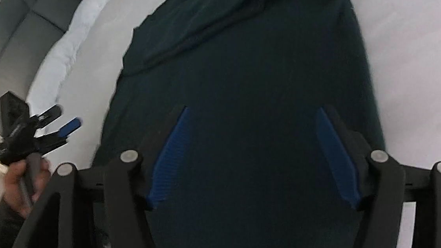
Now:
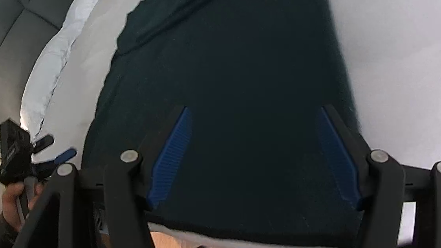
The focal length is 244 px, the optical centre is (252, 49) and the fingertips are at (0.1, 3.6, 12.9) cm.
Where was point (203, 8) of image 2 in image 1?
[218, 38]
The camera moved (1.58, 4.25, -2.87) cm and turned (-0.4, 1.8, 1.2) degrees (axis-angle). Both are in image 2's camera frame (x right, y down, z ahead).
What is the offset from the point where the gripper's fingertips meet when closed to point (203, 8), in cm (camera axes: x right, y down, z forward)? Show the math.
Same point in image 1: (218, 38)
Lens distortion: small
Without the rotation = (218, 38) rotated by (0.4, -1.8, -1.2) degrees = (210, 37)
Disparity in y = 37 - 8 = 29 px
Pixels from centre = 37 - 49 = -12 px
Depth = (focal length * move down - pixels from centre * move ahead) / disparity = (244 * 4.25 - (-12) * (-2.87)) / 29 = (1037 - 34.44) / 29 = 1002.56 / 29 = 34.6 cm
Right of the camera: about -7.2 cm
Down from the camera: about -5.9 cm
Offset = (right, down, depth) - fingertips = (-7.2, -5.9, 34.6) - (0.1, 3.6, 12.9) = (-7.3, -9.5, 21.7) cm
Between the fingers? no
